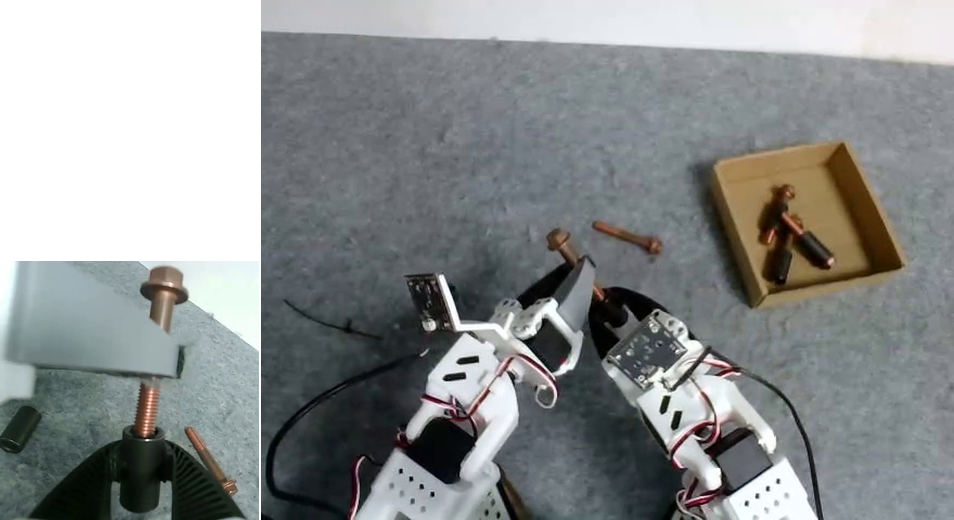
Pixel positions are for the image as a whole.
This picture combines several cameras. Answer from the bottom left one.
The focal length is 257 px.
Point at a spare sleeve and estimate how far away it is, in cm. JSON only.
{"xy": [19, 428], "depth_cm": 19.1}
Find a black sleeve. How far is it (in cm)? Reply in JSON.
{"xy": [141, 472], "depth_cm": 11.4}
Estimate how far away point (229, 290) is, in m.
0.442
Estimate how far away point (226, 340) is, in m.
0.431
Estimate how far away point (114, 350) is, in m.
0.064
